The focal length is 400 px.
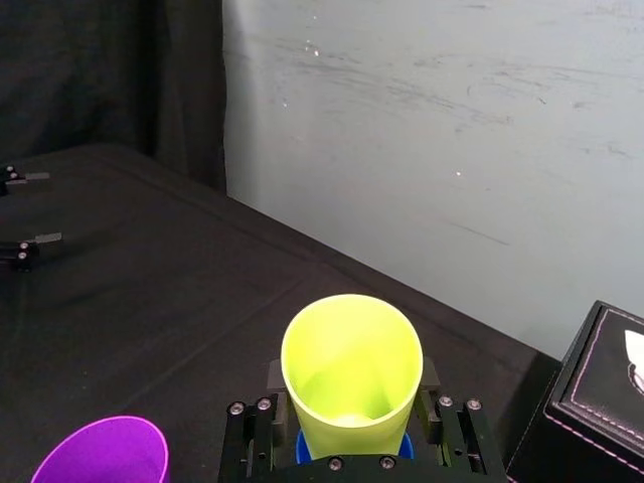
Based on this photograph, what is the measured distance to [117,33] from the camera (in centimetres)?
69.1

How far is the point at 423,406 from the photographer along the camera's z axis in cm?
15.7

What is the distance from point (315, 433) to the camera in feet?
0.504

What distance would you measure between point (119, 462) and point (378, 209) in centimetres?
61.8

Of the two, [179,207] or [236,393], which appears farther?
[179,207]

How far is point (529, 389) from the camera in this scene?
1.140 feet

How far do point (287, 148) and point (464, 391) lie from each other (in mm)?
668

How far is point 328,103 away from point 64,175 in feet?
1.565

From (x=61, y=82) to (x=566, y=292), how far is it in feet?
2.959

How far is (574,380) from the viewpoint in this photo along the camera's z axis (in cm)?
24.0

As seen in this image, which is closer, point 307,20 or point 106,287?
point 106,287

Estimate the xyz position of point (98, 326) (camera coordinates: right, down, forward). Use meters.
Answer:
(-0.223, 0.077, 0.385)

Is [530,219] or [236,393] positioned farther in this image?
[530,219]

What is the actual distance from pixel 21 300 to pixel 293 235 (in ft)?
1.016

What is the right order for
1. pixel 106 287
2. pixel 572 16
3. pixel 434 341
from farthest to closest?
pixel 572 16 > pixel 106 287 > pixel 434 341

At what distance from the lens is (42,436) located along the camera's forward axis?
0.292 metres

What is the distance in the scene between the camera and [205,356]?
0.362m

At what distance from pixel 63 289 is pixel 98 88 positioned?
1.528 feet

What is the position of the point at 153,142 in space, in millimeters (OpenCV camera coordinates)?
(-374, -229, 856)

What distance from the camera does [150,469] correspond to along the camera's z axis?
0.242 metres

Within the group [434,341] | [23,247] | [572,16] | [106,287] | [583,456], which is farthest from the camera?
[572,16]

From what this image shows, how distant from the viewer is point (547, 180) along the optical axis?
1.815 ft

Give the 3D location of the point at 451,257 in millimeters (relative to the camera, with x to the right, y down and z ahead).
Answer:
(224, 17, 708)
